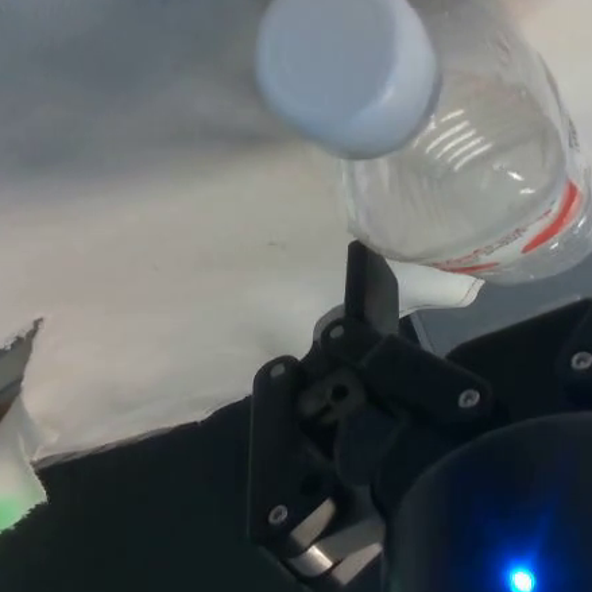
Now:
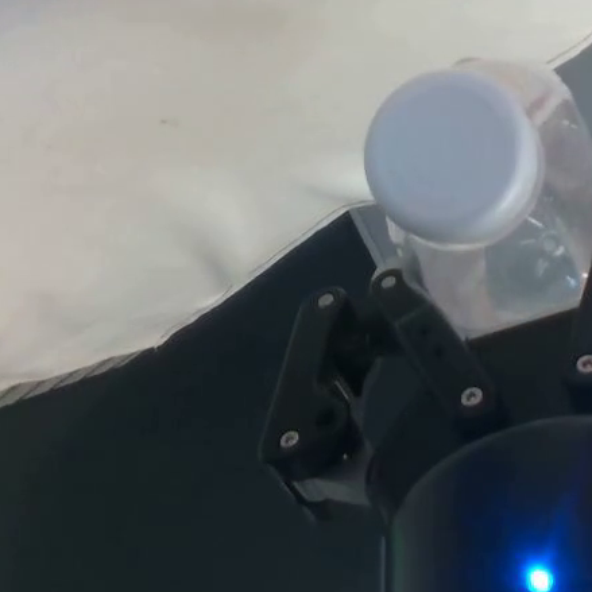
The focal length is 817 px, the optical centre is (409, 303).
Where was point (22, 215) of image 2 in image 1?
[109, 322]
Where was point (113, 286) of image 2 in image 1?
[176, 375]
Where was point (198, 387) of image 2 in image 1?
[237, 466]
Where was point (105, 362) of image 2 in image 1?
[148, 432]
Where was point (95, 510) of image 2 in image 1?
[117, 586]
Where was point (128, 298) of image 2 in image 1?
[187, 384]
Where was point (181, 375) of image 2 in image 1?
[221, 451]
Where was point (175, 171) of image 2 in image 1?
[268, 284]
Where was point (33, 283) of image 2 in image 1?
[101, 376]
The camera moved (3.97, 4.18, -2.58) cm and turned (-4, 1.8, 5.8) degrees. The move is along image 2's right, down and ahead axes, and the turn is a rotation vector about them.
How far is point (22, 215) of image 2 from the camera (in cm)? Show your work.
In image 1: (109, 322)
Lens distortion: small
Corrected for the turn = (109, 322) rotated by (4, -1.8, -5.8) degrees = (80, 297)
Disparity in y = 297 − 215 = 82 px
Pixels from centre = 297 − 303 = -6 px
Depth = (focal length × move down − pixels from centre × move ahead) / disparity = (817 × 4.18 − (-6) × (-2.58)) / 82 = (3415.06 − 15.48) / 82 = 3399.58 / 82 = 41.5 cm
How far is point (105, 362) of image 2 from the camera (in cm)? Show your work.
In image 1: (148, 432)
Lens distortion: small
Corrected for the turn = (148, 432) rotated by (4, -1.8, -5.8) degrees = (134, 402)
Disparity in y = 402 − 362 = 40 px
Pixels from centre = 402 − 303 = 99 px
Depth = (focal length × move down − pixels from centre × move ahead) / disparity = (817 × 4.18 − 99 × (-2.58)) / 40 = (3415.06 − (-255.42)) / 40 = 3670.48 / 40 = 91.8 cm
